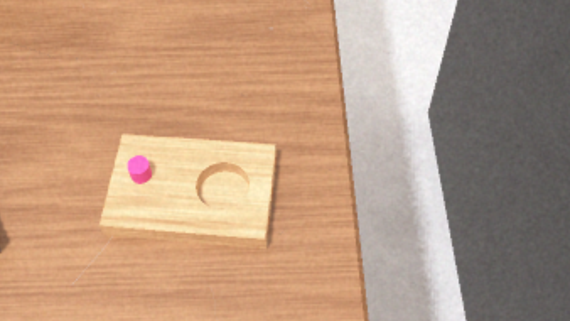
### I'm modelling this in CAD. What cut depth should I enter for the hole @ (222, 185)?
7 millimetres

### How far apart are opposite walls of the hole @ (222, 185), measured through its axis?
21 millimetres

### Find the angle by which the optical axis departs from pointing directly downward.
32°

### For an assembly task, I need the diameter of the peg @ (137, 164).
9 millimetres

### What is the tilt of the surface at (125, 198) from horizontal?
0°

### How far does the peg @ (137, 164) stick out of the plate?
8 millimetres

